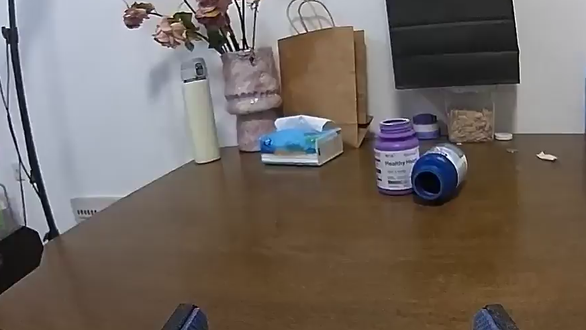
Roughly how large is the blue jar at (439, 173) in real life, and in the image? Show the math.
True span ≈ 6.4 cm
Opposite edges: (421, 155), (457, 191)
Span in pixels = sqrt((457 - 421)^2 + (191 - 155)^2) = 51 px
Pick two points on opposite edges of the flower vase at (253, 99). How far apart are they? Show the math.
True span ≈ 12.7 cm
Opposite edges: (226, 103), (281, 96)
Span in pixels = sqrt((281 - 226)^2 + (103 - 96)^2) = 55 px
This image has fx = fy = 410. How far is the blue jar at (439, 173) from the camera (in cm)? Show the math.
Distance = focal length * true span / span in pixels = 410 * 6.4 / 51 = 51.5 cm
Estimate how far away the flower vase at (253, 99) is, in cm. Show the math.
Distance = focal length * true span / span in pixels = 410 * 12.7 / 55 = 94.7 cm
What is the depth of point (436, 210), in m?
0.505
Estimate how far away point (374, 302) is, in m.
0.334
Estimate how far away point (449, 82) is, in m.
0.759
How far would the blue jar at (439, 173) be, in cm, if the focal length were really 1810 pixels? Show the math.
Distance = focal length * true span / span in pixels = 1810 * 6.4 / 51 = 227.1 cm
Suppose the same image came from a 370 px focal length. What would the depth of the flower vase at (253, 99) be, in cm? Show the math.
Distance = focal length * true span / span in pixels = 370 * 12.7 / 55 = 85.4 cm
